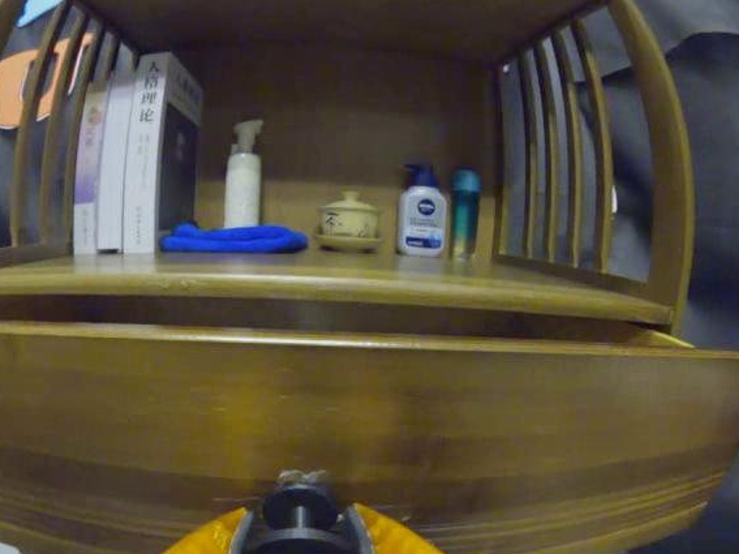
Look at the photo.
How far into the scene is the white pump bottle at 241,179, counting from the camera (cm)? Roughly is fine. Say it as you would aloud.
fifty-five centimetres
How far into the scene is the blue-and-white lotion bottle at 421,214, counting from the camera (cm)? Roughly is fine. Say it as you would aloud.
sixty centimetres
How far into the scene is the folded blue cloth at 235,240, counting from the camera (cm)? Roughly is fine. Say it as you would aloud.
forty-seven centimetres
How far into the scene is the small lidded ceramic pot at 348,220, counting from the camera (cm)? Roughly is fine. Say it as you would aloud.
fifty-six centimetres
